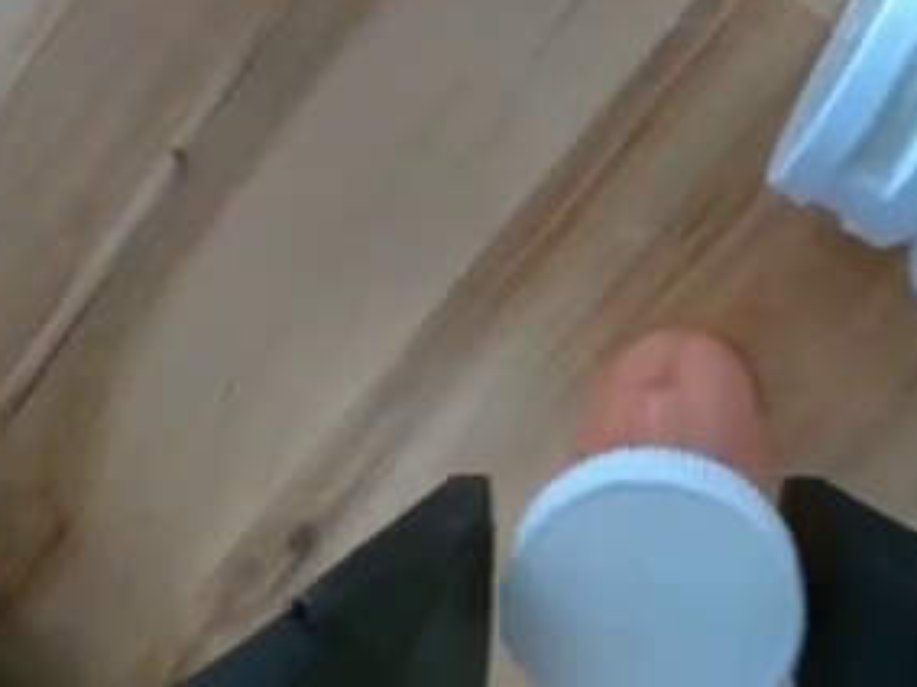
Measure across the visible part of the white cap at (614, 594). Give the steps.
Physical span ≈ 2.4 cm
Endpoints: (503, 594), (801, 594)
Apparent span = 801 - 503 = 298 px
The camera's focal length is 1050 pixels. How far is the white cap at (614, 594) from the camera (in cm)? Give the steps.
Distance = focal length · physical span / apparent span = 1050 · 2.4 / 298 = 8.5 cm
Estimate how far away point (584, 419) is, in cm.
14.4
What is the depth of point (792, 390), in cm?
14.6
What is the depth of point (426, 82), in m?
0.142
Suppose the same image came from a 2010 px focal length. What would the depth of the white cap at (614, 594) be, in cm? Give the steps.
Distance = focal length · physical span / apparent span = 2010 · 2.4 / 298 = 16.2 cm
